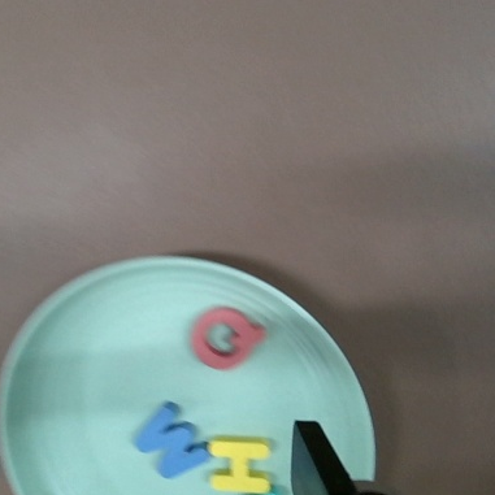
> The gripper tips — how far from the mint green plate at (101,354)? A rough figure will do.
approximately 13 cm
